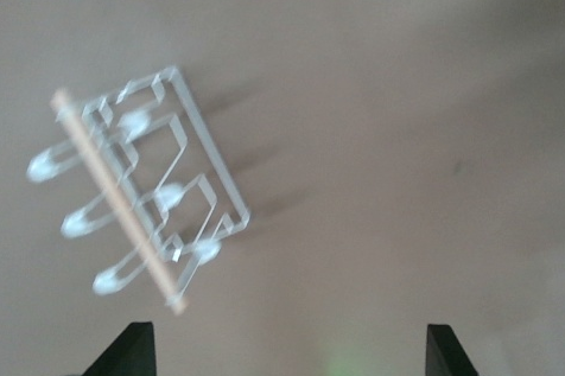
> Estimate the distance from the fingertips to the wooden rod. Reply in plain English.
About 362 mm.
